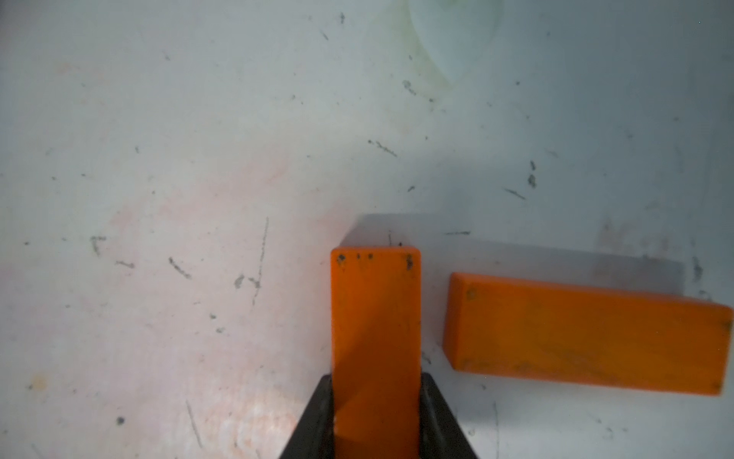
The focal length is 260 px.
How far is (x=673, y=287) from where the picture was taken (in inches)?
3.79

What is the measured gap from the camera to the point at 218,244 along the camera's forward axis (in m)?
0.095

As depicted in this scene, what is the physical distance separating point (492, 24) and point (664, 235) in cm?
9.6

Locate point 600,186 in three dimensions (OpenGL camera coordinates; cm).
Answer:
(8.4, 1.8, -9.5)

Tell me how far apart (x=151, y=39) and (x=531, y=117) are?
0.453 ft

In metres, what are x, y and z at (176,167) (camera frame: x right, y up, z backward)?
(-0.070, 0.024, -0.093)

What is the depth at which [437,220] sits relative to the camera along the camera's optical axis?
0.312ft

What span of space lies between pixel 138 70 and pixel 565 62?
0.153 metres

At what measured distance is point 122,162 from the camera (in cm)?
9.3

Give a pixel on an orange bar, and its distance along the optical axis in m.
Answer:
[376,318], 0.075 m

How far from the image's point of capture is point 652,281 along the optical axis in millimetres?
96

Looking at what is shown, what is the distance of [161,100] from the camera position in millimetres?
92

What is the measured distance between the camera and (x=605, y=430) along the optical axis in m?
0.099

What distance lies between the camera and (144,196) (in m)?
0.093

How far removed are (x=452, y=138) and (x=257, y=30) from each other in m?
0.078
